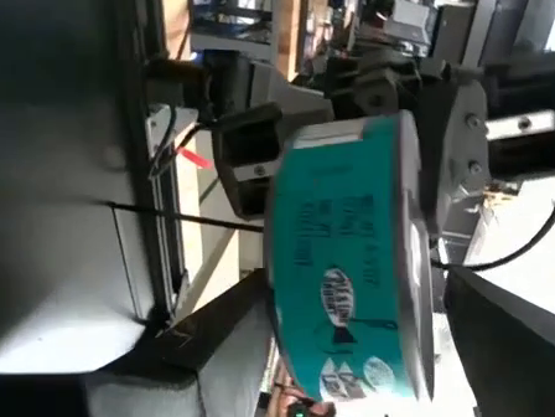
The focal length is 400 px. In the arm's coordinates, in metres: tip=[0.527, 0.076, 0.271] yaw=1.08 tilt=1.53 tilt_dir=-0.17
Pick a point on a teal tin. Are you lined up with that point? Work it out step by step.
Teal tin: at (346, 235)
Spot straight below the gripper: left of the image
Offset right in the image ≈ 0.015 m
Offset up in the image ≈ 0.019 m
Image right, in the arm's axes = (cos(yaw), sin(yaw)) = (cos(1.08), sin(1.08)) = (0.471, 0.882)
Image up, in the arm's axes = (-sin(yaw), cos(yaw)) = (-0.882, 0.471)
Move = offset right * image right + offset up * image up = 0.015 * (0.471, 0.882) + 0.019 * (-0.882, 0.471) = (-0.010, 0.022) m
Goal = tip + move = (0.527, 0.076) + (-0.010, 0.022) = (0.517, 0.098) m
Distance to move = sqrt((-0.010)^2 + 0.022^2) = 0.024 m
Lined up (within 0.02 m)? 0.024 >= 0.02, so no
